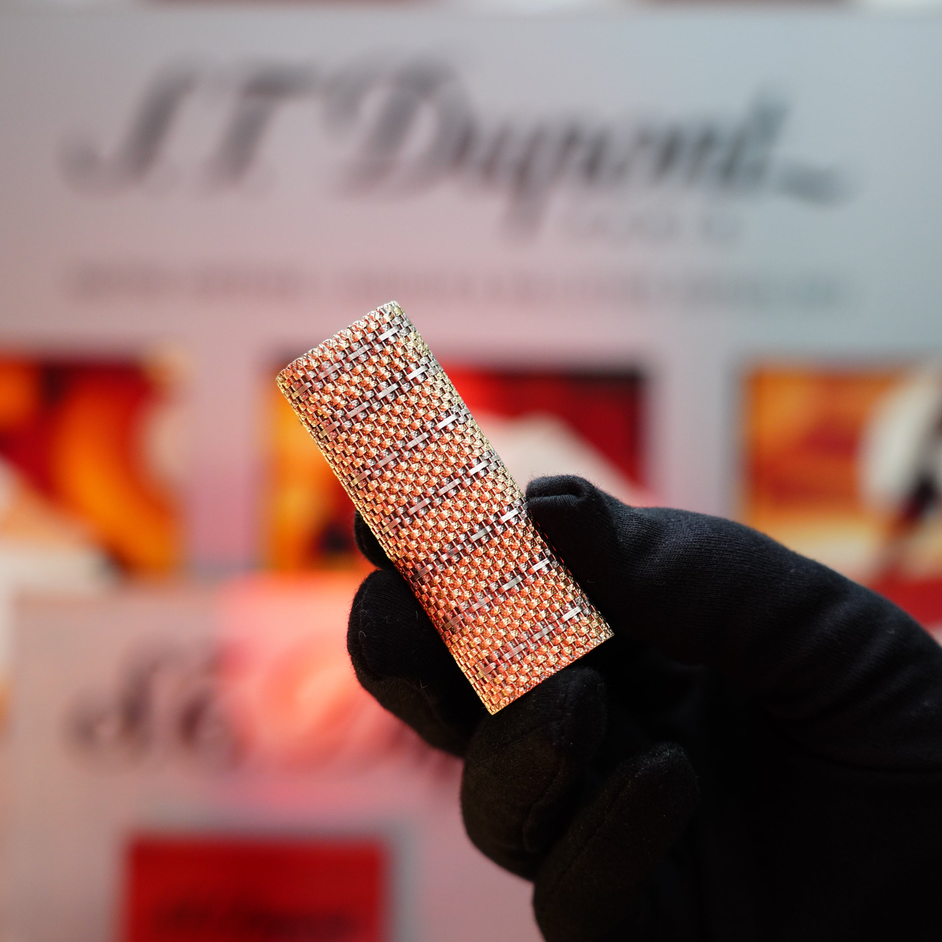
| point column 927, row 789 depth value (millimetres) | 248 |
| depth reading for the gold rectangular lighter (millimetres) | 215 |
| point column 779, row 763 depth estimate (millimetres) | 262 |
